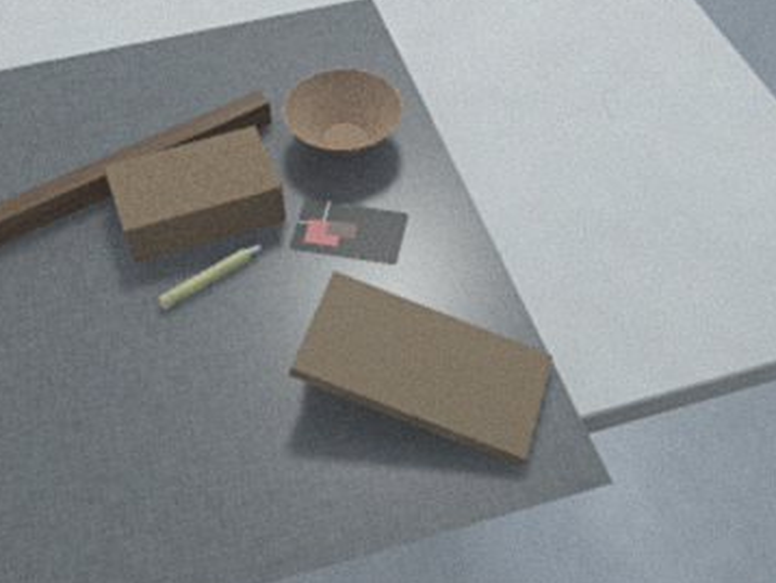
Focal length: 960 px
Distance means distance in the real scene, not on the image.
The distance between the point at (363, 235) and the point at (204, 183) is 12.9 centimetres.
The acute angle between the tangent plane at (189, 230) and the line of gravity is 0 degrees.
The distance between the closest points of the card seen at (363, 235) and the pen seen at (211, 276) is 1.9 centimetres.
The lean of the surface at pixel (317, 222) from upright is 90 degrees.
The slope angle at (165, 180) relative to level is 0 degrees.
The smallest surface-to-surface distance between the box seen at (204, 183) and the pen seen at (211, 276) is 2.1 centimetres.
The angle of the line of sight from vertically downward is 38 degrees.
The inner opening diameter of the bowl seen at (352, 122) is 9.6 centimetres.
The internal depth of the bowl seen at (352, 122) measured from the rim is 3.5 centimetres.
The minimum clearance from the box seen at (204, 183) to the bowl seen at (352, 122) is 2.5 centimetres.
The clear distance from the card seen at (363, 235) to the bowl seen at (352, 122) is 3.9 centimetres.
